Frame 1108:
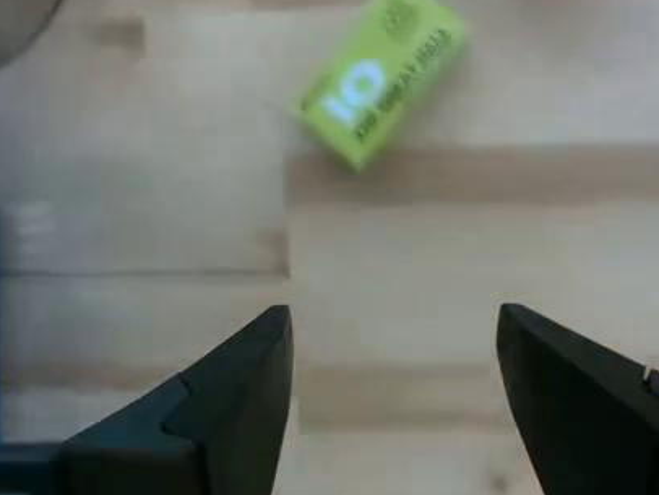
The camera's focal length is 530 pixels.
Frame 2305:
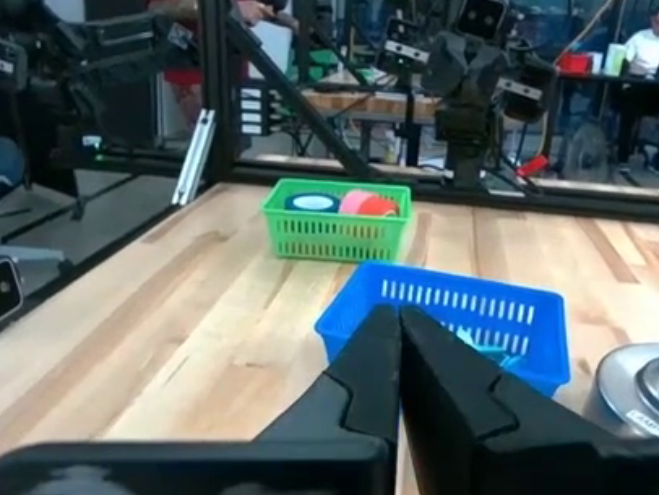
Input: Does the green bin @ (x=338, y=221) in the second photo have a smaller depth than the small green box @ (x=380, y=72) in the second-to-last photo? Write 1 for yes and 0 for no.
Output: 0
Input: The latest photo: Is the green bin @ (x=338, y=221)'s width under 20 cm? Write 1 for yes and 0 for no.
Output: 1
